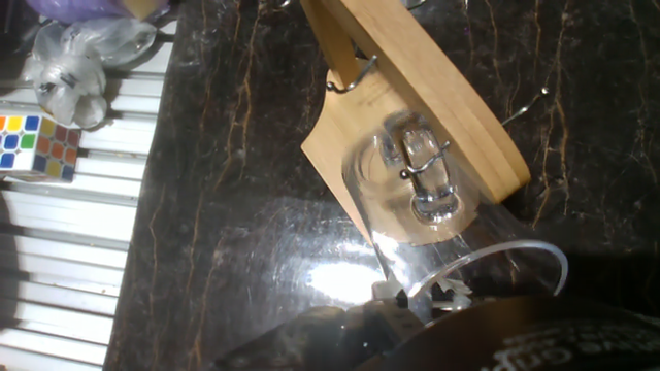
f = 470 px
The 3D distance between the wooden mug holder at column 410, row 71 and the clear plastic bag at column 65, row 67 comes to thirty-eight centimetres.
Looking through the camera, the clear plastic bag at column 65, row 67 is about forty-four centimetres away.
